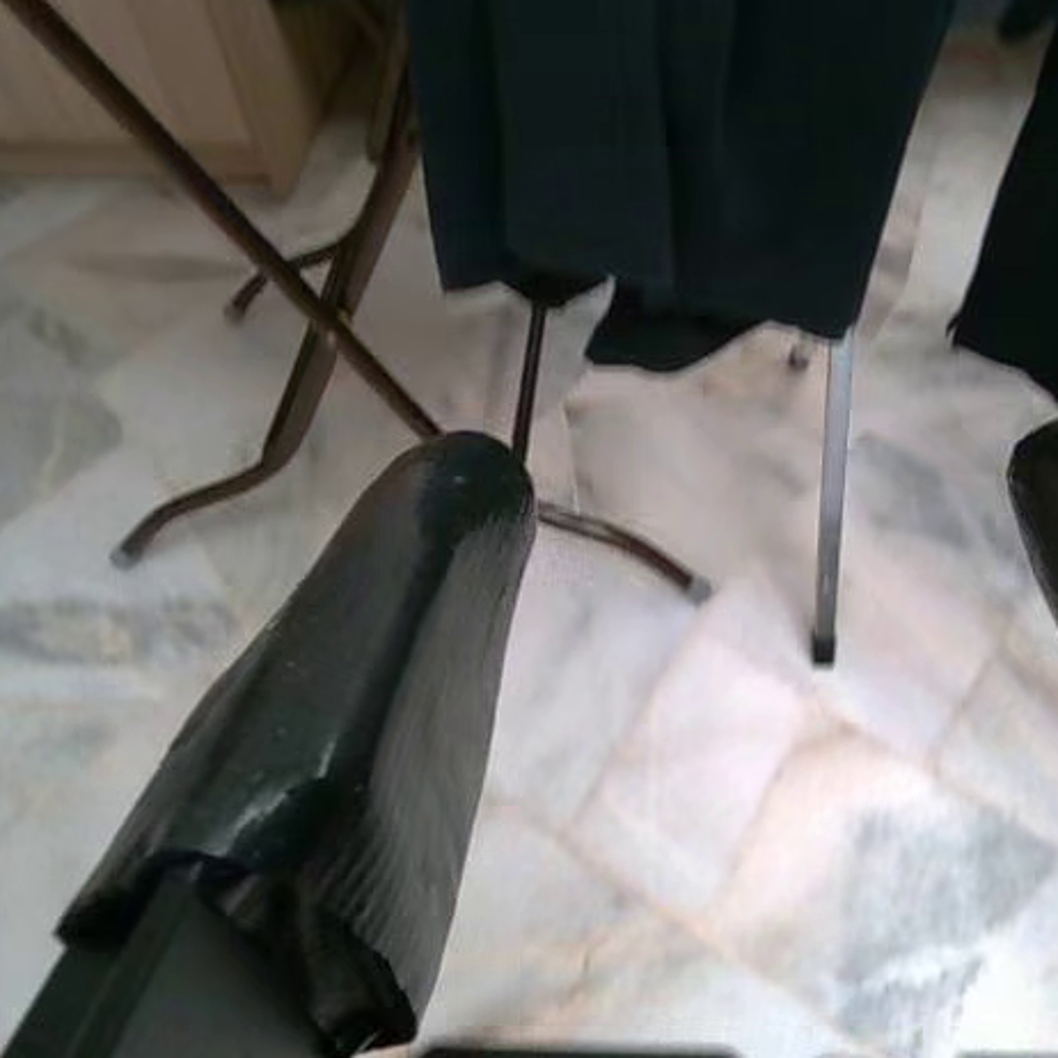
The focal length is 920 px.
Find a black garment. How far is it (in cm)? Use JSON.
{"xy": [683, 149], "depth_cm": 31.9}
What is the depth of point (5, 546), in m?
0.983
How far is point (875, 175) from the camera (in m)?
0.341
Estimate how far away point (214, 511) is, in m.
1.020
